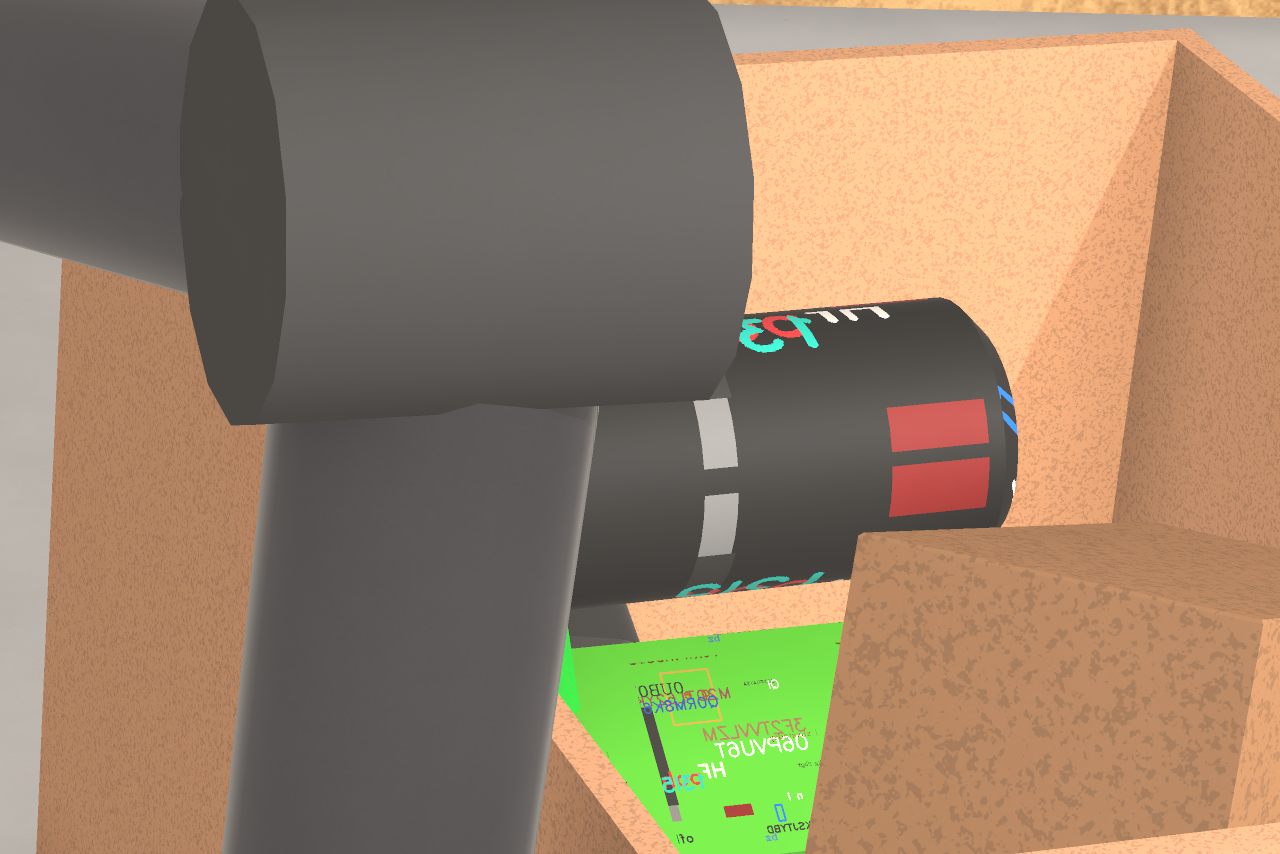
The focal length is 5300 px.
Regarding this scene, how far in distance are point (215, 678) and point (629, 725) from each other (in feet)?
0.36

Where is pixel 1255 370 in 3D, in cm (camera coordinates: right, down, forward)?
(15.5, -1.4, 133.9)

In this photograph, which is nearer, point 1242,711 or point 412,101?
point 412,101

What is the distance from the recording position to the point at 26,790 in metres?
1.41

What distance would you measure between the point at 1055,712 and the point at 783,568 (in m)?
0.14

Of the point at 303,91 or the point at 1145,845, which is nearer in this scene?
the point at 303,91

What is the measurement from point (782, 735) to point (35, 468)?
1.308 ft

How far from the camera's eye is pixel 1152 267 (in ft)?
4.55

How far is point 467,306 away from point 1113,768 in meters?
0.30

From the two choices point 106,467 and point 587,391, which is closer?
point 587,391

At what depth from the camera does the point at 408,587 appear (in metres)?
0.87

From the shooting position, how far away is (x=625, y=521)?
1.20 meters

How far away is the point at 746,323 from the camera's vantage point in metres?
1.23

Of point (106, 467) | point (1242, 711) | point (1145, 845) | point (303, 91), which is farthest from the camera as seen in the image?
point (106, 467)

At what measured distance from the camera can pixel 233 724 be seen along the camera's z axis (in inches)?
46.41

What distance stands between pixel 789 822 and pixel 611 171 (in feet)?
1.42

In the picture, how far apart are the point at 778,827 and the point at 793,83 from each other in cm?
19.9

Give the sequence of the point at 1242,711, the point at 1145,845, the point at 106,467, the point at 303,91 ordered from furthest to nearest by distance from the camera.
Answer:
the point at 106,467 > the point at 1242,711 > the point at 1145,845 > the point at 303,91

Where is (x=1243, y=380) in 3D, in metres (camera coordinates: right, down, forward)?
(0.153, -0.012, 1.345)

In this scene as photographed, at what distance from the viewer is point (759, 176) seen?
52.60 inches

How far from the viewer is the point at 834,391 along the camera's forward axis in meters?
1.21

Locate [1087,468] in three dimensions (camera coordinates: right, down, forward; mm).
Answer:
(119, 11, 1411)

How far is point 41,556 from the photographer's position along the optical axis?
1533 millimetres
